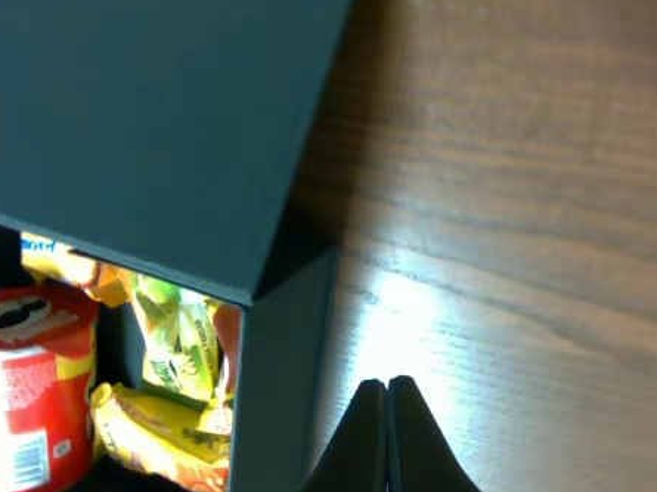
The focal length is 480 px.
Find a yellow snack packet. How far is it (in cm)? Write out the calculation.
Position in the image: (149, 438)
Opposite edges: (146, 473), (175, 404)
Size in the image = sqrt((175 - 146)^2 + (473 - 404)^2) = 75 px
Actual size: about 4.0 cm
Distance from the camera = focal length * actual size / size in the image = 480 * 4.0 / 75 = 25.6 cm
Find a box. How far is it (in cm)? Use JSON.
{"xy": [115, 93], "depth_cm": 17.6}
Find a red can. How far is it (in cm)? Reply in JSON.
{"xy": [18, 333], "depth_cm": 23.7}
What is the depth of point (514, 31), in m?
0.186
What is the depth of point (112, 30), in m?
0.181
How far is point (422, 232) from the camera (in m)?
0.219
